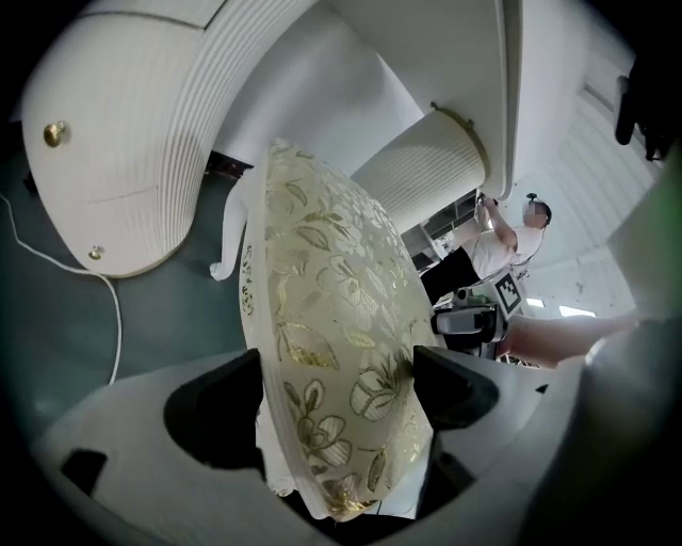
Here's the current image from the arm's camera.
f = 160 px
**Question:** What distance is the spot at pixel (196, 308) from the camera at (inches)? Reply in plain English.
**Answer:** I'd say 13.1 inches.

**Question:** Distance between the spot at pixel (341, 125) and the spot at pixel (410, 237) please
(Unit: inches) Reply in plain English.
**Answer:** ~33.7 inches

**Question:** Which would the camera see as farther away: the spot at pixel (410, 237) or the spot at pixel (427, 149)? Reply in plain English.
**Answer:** The spot at pixel (410, 237), it's more distant.

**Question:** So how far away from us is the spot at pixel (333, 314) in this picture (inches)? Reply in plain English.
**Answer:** It's roughly 3.9 inches from the lens.

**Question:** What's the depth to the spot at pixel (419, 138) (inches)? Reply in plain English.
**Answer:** I'd say 13.8 inches.

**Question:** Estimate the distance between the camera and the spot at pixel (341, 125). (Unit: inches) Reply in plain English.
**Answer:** About 20.3 inches.

